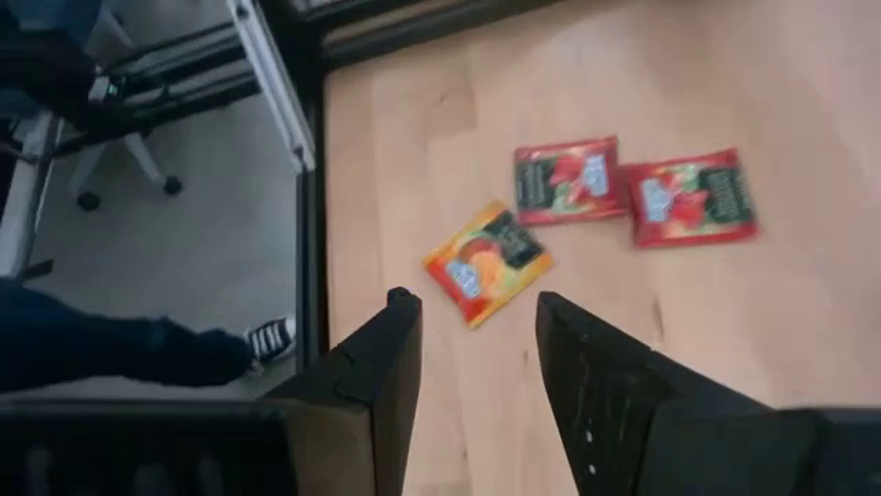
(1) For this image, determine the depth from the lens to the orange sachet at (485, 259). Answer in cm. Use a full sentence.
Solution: Relative to the camera, the orange sachet at (485, 259) sits at a depth of 32.9 centimeters.
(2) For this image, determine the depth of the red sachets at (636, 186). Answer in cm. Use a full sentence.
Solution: Relative to the camera, the red sachets at (636, 186) sits at a depth of 31.8 centimeters.
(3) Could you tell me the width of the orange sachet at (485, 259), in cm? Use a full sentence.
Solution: The span of the orange sachet at (485, 259) from edge to edge is 7.6 centimeters.
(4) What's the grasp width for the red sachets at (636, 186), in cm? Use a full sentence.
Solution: From the image, the width of the red sachets at (636, 186) is estimated at 7.5 centimeters.
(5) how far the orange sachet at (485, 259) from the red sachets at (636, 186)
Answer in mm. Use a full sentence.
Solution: distance from the orange sachet at (485, 259) to the red sachets at (636, 186) is roughly 120 millimeters
